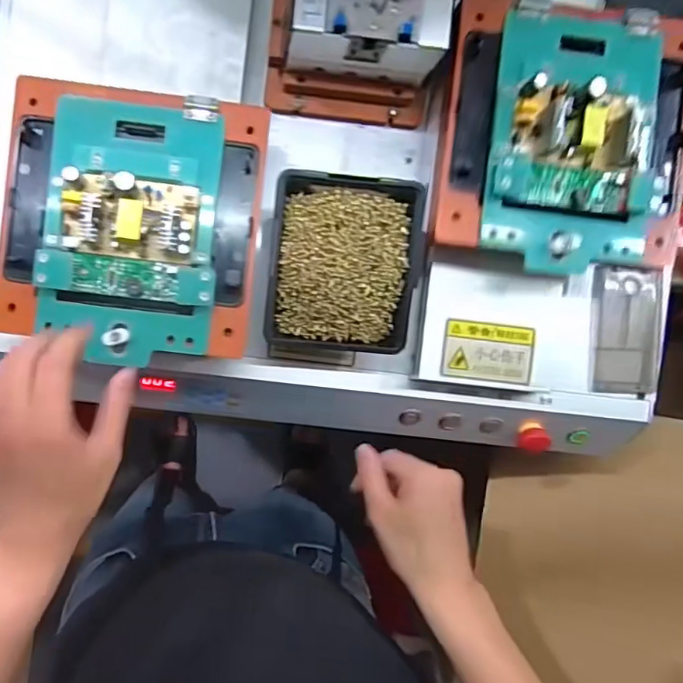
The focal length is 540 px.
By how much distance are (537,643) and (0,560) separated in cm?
63.8

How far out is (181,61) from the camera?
454 millimetres

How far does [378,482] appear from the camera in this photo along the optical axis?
0.458 metres

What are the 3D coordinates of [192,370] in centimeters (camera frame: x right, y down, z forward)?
(-13.4, 2.7, 45.6)

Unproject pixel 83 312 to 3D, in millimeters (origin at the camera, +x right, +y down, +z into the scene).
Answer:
(-203, -23, 391)

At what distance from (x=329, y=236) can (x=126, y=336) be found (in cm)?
18.2

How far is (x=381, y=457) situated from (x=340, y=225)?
0.648 feet

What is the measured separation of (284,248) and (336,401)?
162 mm

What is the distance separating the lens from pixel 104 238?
38.7cm

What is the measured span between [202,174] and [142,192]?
0.049 meters

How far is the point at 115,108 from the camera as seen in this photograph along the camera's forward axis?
0.402 metres

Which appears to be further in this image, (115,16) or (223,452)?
(223,452)

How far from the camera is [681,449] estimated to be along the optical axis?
67.7 centimetres

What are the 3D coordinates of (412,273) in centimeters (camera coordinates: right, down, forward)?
(5.2, -5.4, 46.2)

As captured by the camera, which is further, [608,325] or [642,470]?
[642,470]

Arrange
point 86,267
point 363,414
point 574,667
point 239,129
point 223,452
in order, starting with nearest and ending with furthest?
point 86,267, point 239,129, point 363,414, point 574,667, point 223,452

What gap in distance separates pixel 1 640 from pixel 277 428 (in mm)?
1061

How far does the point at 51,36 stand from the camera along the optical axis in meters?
0.443

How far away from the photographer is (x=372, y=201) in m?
0.461

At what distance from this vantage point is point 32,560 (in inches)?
12.09

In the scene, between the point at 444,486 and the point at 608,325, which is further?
the point at 608,325

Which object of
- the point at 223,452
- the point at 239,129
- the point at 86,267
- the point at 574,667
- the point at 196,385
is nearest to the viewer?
the point at 86,267

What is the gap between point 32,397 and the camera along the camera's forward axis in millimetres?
301
